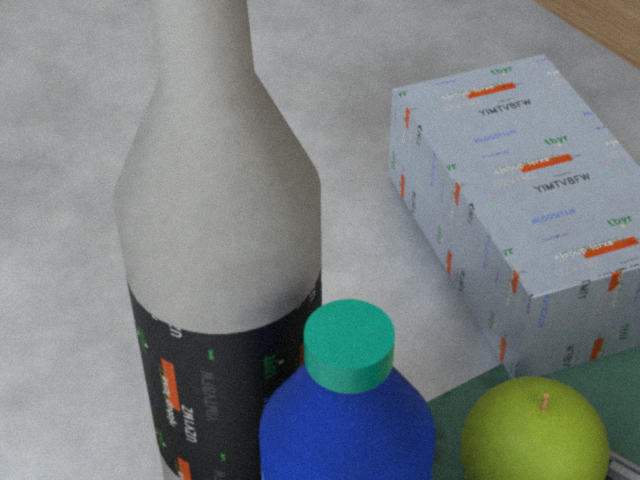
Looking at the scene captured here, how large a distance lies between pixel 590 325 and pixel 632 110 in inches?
8.84

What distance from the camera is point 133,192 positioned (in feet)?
1.275

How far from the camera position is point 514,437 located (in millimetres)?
487

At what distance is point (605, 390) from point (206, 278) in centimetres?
27.2

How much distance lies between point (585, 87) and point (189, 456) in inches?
16.27

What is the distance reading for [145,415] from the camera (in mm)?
567

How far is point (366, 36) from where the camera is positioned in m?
0.796

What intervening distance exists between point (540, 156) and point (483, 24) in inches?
9.13

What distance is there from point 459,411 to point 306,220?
209 millimetres

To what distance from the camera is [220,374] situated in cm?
42.6

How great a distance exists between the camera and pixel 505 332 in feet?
1.881

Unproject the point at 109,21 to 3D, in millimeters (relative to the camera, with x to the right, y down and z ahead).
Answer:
(-152, -158, 811)

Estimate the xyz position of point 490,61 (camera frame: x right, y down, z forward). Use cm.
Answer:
(11.8, -12.3, 77.5)

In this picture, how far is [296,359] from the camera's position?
0.439 meters

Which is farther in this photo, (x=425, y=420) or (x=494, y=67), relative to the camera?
(x=494, y=67)

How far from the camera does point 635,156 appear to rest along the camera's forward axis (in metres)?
0.705

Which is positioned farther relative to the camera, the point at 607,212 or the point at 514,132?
the point at 514,132

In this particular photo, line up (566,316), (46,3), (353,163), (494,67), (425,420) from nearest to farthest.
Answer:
(425,420) → (566,316) → (494,67) → (353,163) → (46,3)

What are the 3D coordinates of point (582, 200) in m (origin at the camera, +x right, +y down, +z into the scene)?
(0.135, -0.020, 0.578)

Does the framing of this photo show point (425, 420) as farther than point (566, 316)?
No

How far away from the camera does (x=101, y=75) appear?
0.766 m

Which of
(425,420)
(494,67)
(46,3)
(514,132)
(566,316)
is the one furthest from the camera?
(46,3)
